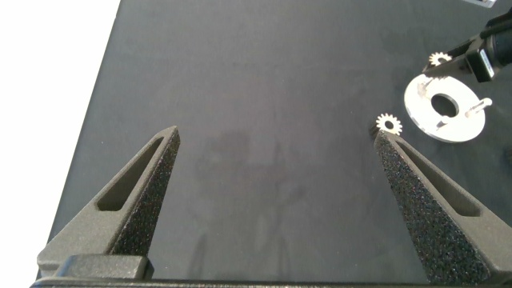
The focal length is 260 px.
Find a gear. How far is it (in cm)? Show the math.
Location: (388, 123)
Opposite edges: (376, 119), (402, 127)
Apparent size = √((402 - 376)² + (127 - 119)²) = 27 px
True size ≈ 4.2 cm
Depth = focal length × true size / apparent size = 260 × 4.2 / 27 = 40.4 cm
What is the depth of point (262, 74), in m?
0.46
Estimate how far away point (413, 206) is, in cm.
9.5
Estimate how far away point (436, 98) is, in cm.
47.1
